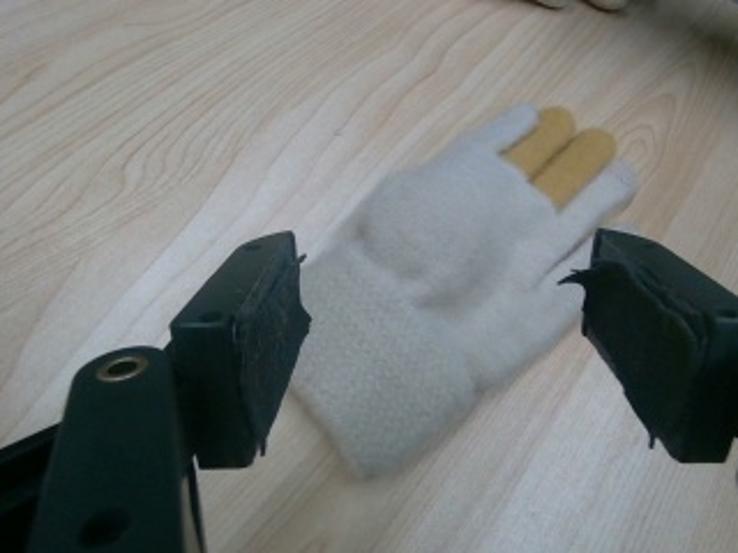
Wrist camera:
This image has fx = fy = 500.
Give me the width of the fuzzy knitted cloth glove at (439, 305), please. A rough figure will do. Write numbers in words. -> nine centimetres
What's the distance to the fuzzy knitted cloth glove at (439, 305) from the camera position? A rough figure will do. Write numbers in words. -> nineteen centimetres
